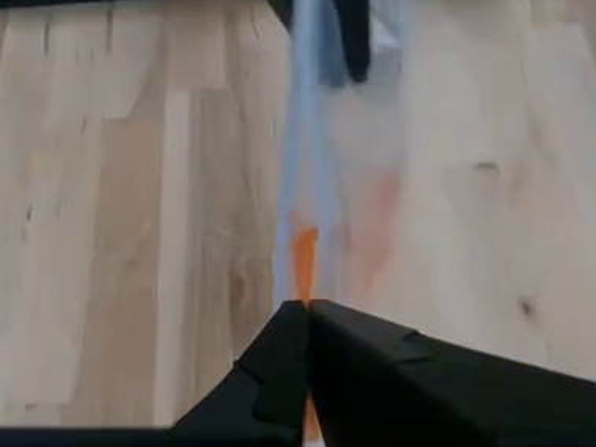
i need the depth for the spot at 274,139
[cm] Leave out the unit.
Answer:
35.1
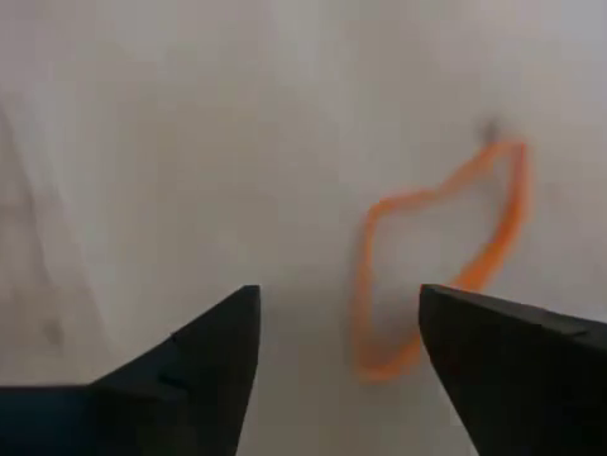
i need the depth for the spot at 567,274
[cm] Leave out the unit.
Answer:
12.0
